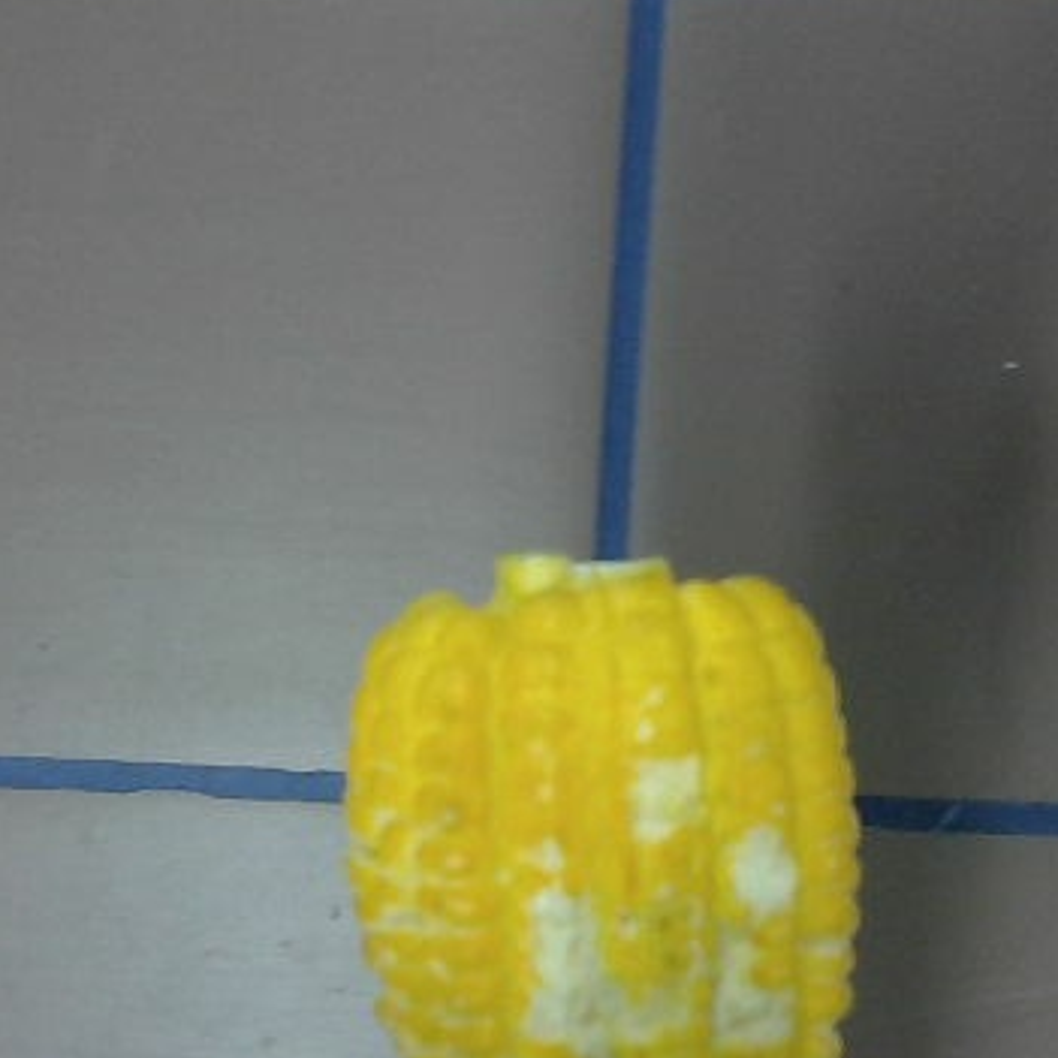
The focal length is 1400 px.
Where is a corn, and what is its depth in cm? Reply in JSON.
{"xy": [604, 818], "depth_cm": 12.0}
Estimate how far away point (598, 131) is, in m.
0.396
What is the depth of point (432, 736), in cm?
12.7
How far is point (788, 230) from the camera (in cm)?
39.6
